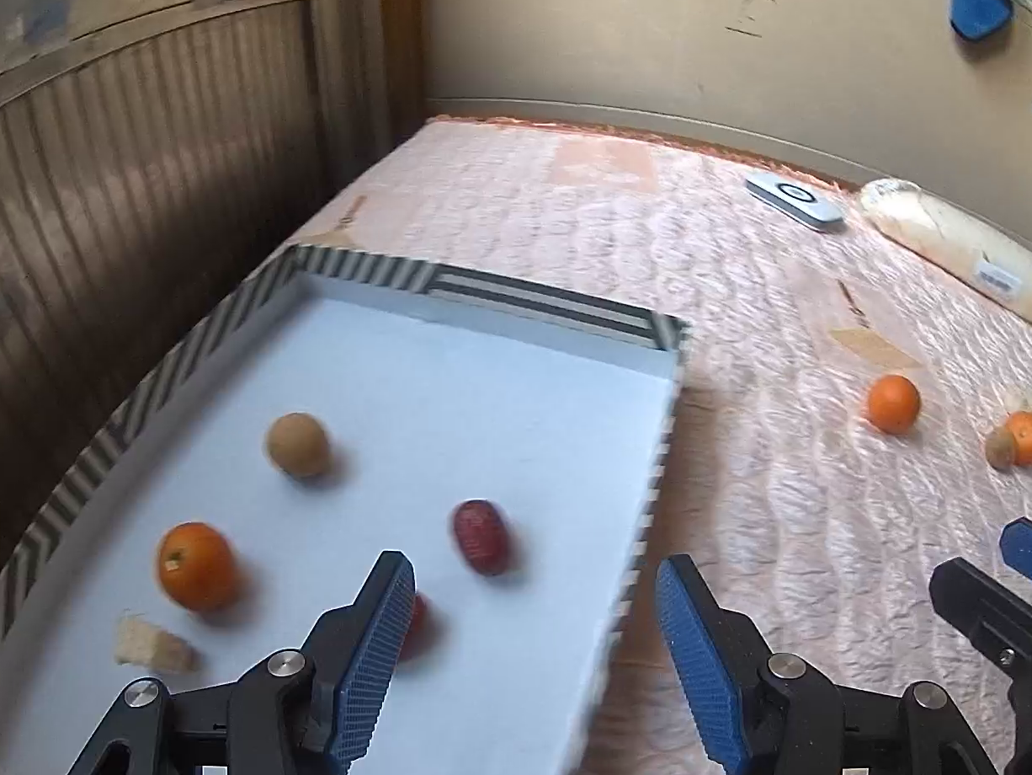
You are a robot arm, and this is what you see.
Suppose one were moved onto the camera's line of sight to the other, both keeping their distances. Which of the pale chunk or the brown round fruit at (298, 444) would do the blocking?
The pale chunk.

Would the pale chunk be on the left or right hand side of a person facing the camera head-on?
Right.

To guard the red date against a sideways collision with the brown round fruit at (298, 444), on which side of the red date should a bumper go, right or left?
Left.

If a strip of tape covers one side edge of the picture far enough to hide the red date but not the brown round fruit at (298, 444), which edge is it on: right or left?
Right.

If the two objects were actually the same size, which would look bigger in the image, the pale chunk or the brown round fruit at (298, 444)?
The pale chunk.

